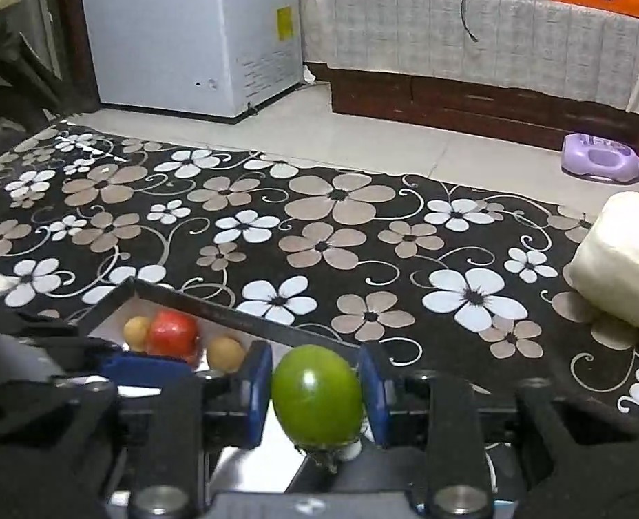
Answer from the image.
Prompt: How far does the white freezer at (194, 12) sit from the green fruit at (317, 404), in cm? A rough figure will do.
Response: 185 cm

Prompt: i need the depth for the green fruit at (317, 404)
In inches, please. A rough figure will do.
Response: 5 in

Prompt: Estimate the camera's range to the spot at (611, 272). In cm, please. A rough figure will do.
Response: 29 cm

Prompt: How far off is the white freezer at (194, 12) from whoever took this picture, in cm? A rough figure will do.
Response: 166 cm

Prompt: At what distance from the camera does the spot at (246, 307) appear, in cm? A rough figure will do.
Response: 36 cm

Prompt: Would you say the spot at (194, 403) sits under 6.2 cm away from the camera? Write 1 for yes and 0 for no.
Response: 0

